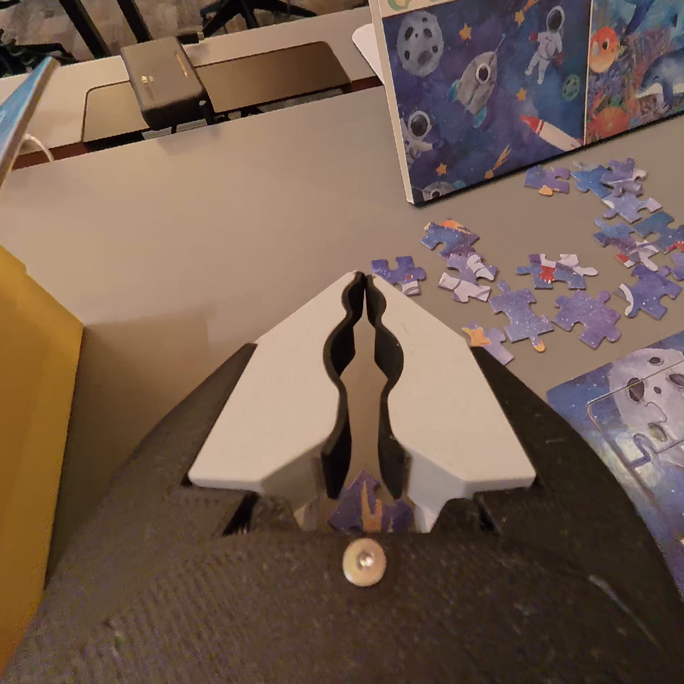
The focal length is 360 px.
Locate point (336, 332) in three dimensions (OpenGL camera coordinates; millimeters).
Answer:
(-1, 3, -101)

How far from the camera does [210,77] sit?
36.9 centimetres

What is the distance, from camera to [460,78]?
0.711 ft

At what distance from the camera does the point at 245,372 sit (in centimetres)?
9.0

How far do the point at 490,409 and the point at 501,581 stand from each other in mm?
34

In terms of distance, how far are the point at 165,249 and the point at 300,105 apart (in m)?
0.191

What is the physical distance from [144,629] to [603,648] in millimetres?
55

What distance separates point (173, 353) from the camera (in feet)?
0.741

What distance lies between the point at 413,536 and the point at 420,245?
0.702 feet

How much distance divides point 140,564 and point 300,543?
2.4cm

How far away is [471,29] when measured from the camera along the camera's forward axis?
204mm

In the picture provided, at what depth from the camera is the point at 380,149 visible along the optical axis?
11.49 inches

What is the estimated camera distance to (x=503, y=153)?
24.9cm

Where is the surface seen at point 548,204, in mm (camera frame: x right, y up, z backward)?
(150, 101, -245)

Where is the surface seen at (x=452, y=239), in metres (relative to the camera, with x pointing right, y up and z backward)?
(0.077, 0.071, -0.239)

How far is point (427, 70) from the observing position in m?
0.210

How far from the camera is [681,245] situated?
0.216 meters
